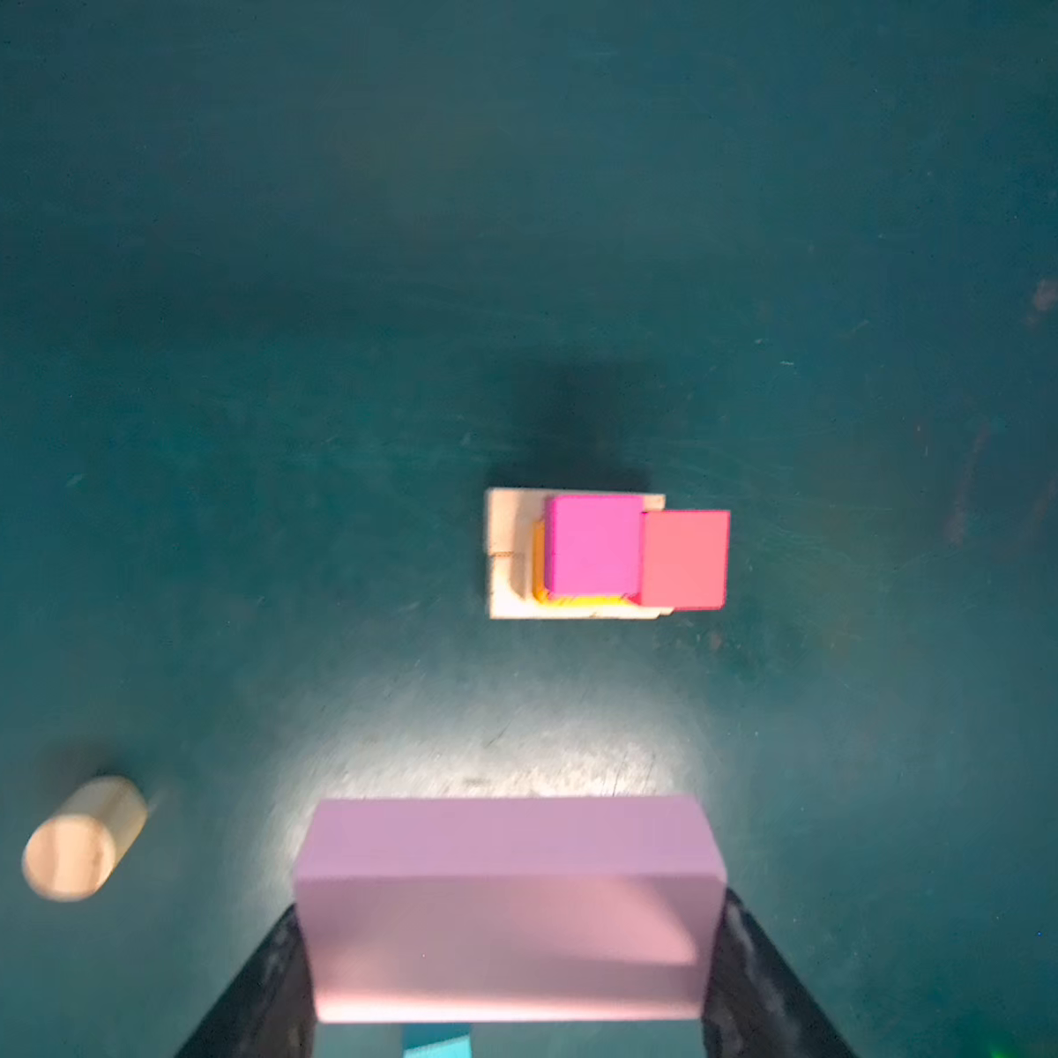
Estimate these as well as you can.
Question: If this photo is mirrored horizontally, which side of the magenta cube @ (x=591, y=526) will the tan cylinder @ (x=73, y=850) be on, right or left?
(a) left
(b) right
Answer: (b)

Question: To slide the magenta cube @ (x=591, y=526) horizontally in the image until it touches the tan cylinder @ (x=73, y=850), which way does the magenta cube @ (x=591, y=526) move, left or right?
(a) right
(b) left
Answer: (b)

